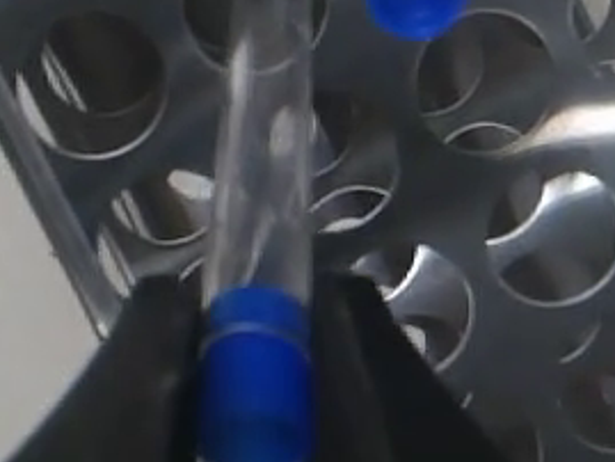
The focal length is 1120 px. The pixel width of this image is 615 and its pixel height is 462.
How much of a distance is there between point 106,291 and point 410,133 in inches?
1.96

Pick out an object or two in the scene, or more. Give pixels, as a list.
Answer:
- slim clear tube (266,94)

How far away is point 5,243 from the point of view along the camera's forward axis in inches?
9.62

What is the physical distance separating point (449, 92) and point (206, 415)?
0.245ft

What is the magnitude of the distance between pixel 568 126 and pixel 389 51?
3.0 centimetres

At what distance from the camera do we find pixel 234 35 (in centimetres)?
15.3

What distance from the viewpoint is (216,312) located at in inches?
4.66

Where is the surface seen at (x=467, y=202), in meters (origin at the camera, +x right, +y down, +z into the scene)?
(0.024, -0.004, 0.170)

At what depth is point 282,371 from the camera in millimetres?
112

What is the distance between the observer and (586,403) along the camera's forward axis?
184mm

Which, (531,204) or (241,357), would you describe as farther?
(531,204)

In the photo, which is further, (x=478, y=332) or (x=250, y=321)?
(x=478, y=332)

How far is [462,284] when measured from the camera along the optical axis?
6.89 inches

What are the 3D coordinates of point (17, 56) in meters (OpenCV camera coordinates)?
(-0.041, -0.024, 0.155)

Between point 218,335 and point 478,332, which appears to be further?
point 478,332

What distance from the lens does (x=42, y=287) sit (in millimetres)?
248

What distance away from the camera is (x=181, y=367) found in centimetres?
9.8

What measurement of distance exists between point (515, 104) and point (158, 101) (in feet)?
0.17
